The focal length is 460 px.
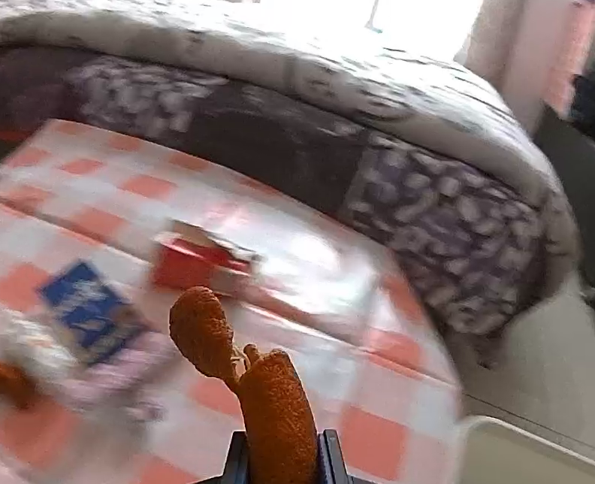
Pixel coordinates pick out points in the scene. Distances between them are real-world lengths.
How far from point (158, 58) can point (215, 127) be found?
8.88 inches

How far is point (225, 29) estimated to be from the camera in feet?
2.516

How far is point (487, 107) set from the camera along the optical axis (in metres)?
0.970

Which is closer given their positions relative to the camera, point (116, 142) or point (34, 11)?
point (116, 142)

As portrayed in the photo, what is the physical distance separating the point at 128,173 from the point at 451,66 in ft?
4.528

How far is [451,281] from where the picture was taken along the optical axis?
0.590m

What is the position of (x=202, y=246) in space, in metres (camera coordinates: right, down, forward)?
(-0.087, 0.003, 0.420)

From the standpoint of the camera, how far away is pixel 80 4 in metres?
1.407

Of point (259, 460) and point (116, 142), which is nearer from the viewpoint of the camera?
point (259, 460)

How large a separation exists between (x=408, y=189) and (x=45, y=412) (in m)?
0.504

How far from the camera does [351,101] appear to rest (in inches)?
26.50

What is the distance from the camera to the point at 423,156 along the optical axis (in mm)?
625

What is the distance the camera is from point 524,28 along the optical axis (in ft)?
6.759

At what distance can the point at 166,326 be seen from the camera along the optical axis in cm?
37.7

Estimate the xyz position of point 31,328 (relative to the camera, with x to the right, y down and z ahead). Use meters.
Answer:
(-0.205, 0.058, 0.311)

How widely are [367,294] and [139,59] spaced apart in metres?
0.594

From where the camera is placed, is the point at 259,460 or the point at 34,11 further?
the point at 34,11

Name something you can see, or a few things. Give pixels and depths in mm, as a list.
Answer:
- bed (257, 77): 710 mm
- red box (200, 265): 402 mm
- long curled orange peel (272, 423): 99 mm
- blue packet (95, 314): 335 mm
